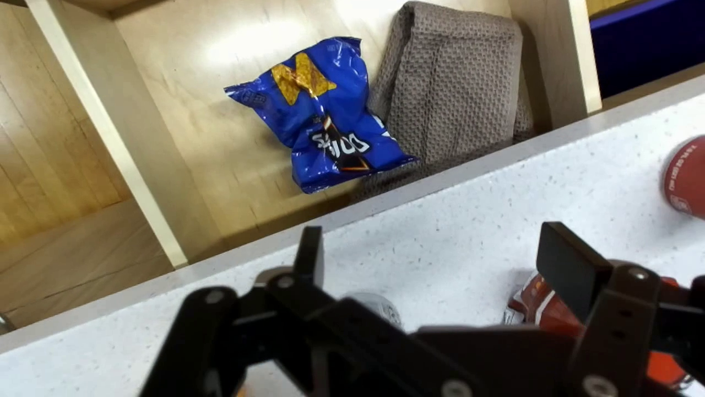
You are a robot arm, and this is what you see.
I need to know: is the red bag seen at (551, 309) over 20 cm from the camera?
Yes.
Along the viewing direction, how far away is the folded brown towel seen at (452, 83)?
35.1 cm or so.
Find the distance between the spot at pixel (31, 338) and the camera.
Looks like 26.6 cm.
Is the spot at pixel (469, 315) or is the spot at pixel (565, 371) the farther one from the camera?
The spot at pixel (469, 315) is further.
